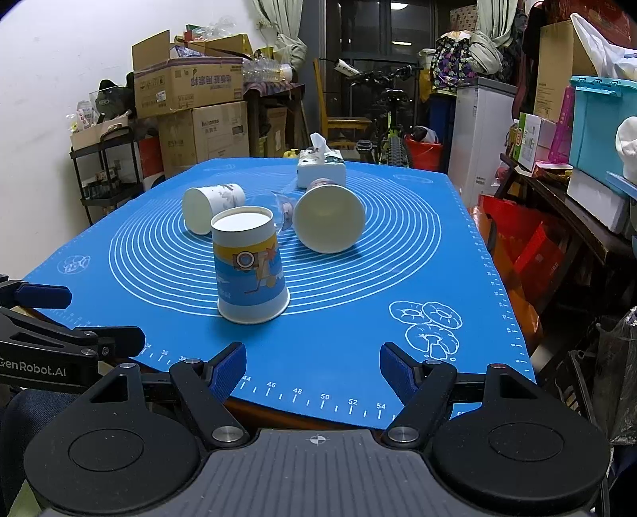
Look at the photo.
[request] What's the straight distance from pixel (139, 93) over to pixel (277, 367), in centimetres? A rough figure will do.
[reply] around 133cm
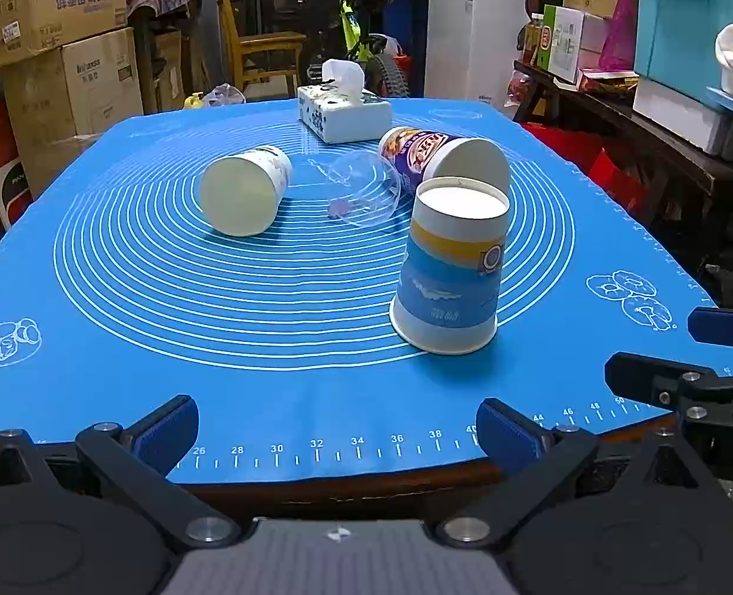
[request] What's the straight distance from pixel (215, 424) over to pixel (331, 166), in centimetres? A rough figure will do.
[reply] around 34cm
